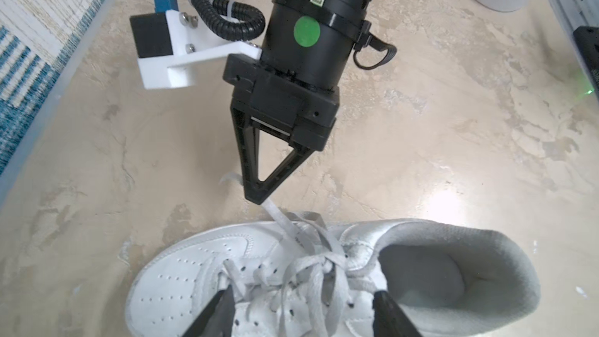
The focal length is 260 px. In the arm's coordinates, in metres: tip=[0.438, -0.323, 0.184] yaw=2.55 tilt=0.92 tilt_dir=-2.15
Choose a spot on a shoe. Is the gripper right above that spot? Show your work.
Shoe: pixel (306, 272)
Where the gripper would land: (302, 300)
Offset right in the picture ≈ 0.002 m
Offset up in the picture ≈ 0.015 m
Picture right, in the arm's axes = (cos(yaw), sin(yaw)) = (cos(2.55), sin(2.55)) = (-0.830, 0.558)
Picture up, in the arm's axes = (-sin(yaw), cos(yaw)) = (-0.558, -0.830)
Move = offset right × picture right + offset up × picture up = 0.002 × (-0.830, 0.558) + 0.015 × (-0.558, -0.830) = (-0.010, -0.011) m
New position = tip + move = (0.438, -0.323) + (-0.010, -0.011) = (0.428, -0.334) m
Length of the move = √((-0.010)² + (-0.011)²) = 0.015 m
Lined up (within 0.02 m)? 0.015 < 0.02, so yes
